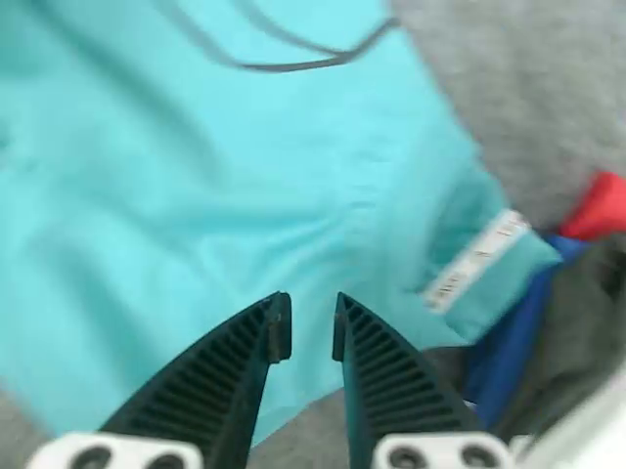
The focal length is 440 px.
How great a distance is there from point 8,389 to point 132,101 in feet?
0.410

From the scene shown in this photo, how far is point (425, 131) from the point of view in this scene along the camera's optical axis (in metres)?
0.191

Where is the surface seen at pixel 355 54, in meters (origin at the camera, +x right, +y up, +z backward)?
(0.014, 0.075, -0.183)

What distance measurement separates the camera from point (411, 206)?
7.37 inches

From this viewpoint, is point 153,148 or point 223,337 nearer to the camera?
point 223,337

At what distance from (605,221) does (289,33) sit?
15.3 centimetres

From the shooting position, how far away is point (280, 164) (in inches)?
7.20

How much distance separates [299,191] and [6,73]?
12.0cm

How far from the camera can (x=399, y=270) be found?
0.187m

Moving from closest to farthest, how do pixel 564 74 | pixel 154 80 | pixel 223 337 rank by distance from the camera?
pixel 223 337, pixel 154 80, pixel 564 74

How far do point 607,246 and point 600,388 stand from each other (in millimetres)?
51

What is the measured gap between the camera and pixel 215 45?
175 millimetres

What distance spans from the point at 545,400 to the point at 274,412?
0.110 metres

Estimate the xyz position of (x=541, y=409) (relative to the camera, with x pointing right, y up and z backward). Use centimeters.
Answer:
(8.0, -6.4, -16.2)

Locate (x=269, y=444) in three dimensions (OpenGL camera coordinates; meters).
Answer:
(-0.024, -0.094, -0.198)

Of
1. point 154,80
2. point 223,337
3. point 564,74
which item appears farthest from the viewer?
point 564,74

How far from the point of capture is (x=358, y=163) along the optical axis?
186mm

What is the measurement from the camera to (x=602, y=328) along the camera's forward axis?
15.4cm

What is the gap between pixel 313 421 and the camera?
201mm

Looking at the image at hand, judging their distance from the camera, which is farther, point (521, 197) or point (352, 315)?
point (521, 197)

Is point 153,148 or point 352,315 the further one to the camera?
point 153,148

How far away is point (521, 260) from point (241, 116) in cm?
13.0

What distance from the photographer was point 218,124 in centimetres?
18.0
